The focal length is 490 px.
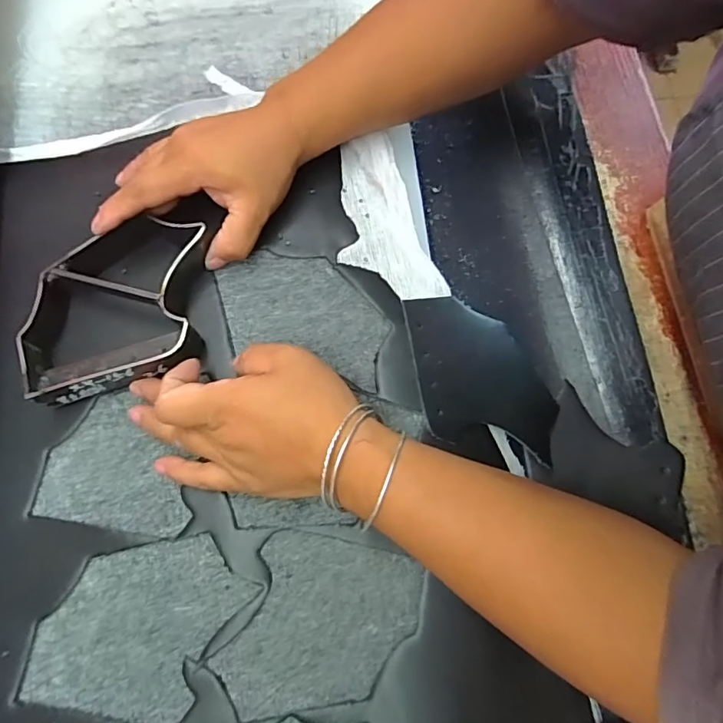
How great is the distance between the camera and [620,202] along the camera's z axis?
0.398 meters

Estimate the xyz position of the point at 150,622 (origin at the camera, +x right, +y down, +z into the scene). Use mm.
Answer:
(-130, 160, 304)

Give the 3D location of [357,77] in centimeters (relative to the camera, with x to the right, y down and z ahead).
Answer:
(-0.3, -19.5, 33.9)

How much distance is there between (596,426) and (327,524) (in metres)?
0.202

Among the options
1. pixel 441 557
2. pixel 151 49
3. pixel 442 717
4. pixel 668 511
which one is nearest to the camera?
pixel 441 557

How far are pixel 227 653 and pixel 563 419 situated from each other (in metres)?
0.271

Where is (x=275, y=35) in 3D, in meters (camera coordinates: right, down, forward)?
(-0.074, -0.283, 0.429)

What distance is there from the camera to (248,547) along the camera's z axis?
0.314 meters

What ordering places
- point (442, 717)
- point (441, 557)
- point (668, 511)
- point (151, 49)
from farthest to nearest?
point (151, 49) → point (668, 511) → point (442, 717) → point (441, 557)

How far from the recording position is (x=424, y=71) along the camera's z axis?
0.342 metres

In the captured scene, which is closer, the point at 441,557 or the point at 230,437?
the point at 441,557

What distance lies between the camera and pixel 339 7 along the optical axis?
0.437 meters

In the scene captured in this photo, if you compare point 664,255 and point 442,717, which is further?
point 664,255

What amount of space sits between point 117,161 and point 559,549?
413 mm

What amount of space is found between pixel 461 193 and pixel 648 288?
0.165m

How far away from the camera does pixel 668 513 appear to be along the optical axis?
324 millimetres

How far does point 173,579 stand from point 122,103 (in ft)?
1.228

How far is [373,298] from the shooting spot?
35.9cm

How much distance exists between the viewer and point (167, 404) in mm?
285

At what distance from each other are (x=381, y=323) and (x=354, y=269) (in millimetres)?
47

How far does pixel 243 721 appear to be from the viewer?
0.289 meters

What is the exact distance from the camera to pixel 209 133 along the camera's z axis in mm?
333

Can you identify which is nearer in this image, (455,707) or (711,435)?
(455,707)
